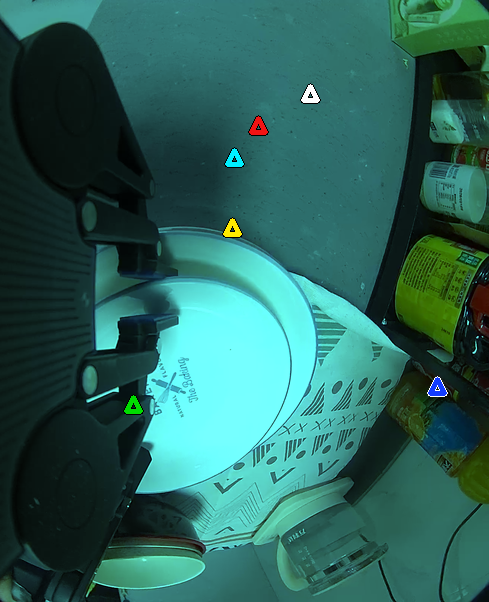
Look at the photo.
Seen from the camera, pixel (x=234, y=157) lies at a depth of 17.5cm.
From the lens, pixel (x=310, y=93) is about 16.9cm away.
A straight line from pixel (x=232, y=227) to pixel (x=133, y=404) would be 14.2cm long.
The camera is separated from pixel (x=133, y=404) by 8.5cm.
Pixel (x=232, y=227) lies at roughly 19.3cm from the camera.
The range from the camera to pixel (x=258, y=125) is 17.0cm.
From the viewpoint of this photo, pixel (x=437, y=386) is 29.4cm away.
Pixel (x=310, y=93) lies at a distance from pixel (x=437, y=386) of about 37.1cm.
